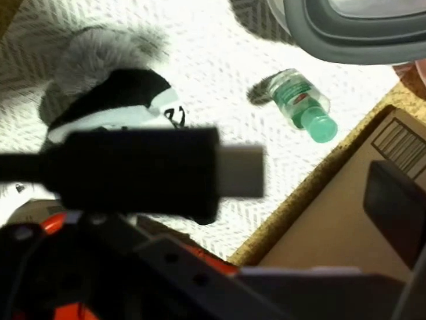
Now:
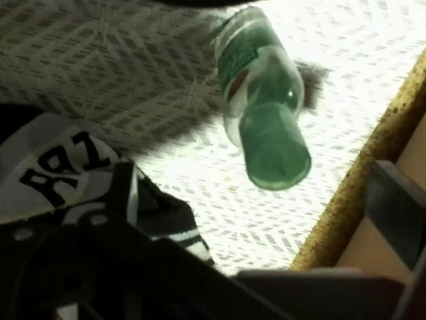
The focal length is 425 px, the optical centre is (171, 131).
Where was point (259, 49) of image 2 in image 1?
[310, 86]
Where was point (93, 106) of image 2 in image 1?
[189, 94]
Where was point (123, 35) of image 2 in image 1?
[226, 60]
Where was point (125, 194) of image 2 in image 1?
on the gripper
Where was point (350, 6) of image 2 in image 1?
[338, 84]
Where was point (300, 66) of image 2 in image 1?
hidden
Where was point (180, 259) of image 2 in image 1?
on the gripper
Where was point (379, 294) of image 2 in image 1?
on the gripper
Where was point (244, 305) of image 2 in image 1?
on the gripper
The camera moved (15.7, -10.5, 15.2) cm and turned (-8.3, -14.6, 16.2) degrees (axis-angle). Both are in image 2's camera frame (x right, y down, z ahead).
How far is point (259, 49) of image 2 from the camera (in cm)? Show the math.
Match in image 1: (310, 86)
Lens distortion: small
With the camera's turn undone = (310, 86) rotated by (8.3, 14.6, -16.2) degrees = (419, -48)
Disparity in x = 419 - 259 = 160 px
Pixels from centre = 419 - 171 = 248 px
Depth = (focal length * move right - pixels from centre * move ahead) / disparity = (425 * 15.7 - 248 * 15.2) / 160 = (6672.5 - 3769.6) / 160 = 2902.9 / 160 = 18.1 cm
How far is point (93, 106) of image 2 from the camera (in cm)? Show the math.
Match in image 1: (189, 94)
Lens distortion: small
With the camera's turn undone = (189, 94) rotated by (8.3, 14.6, -16.2) degrees = (280, 9)
Disparity in x = 280 - 93 = 187 px
Pixels from centre = 280 - 171 = 109 px
Depth = (focal length * move right - pixels from centre * move ahead) / disparity = (425 * 15.7 - 109 * 15.2) / 187 = (6672.5 - 1656.8) / 187 = 5015.7 / 187 = 26.8 cm
